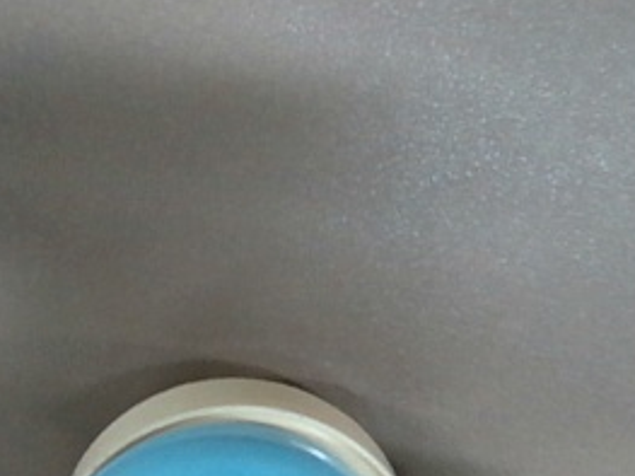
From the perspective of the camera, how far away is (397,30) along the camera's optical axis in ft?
0.539

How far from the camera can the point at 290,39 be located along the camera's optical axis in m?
0.164

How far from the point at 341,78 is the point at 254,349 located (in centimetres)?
5.1

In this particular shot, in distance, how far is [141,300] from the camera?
0.167 meters

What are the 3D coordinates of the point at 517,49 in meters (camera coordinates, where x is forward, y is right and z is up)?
(0.166, 0.035, 0.033)

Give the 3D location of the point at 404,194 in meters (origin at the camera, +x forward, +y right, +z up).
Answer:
(0.168, 0.015, 0.008)

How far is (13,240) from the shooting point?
16.5cm

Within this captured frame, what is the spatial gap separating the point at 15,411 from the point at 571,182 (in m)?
0.108

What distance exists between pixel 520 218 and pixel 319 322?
0.133ft

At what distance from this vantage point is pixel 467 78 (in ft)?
0.544

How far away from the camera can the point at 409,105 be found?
16.6 centimetres

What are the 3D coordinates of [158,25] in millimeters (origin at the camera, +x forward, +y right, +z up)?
(162, -28, 37)

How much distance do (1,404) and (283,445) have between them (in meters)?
0.059

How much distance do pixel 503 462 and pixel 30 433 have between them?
0.087 m

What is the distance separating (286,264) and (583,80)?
0.062m

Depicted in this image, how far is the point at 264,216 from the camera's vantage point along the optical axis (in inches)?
6.56

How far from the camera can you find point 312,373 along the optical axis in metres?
0.170

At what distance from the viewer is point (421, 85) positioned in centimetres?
16.6
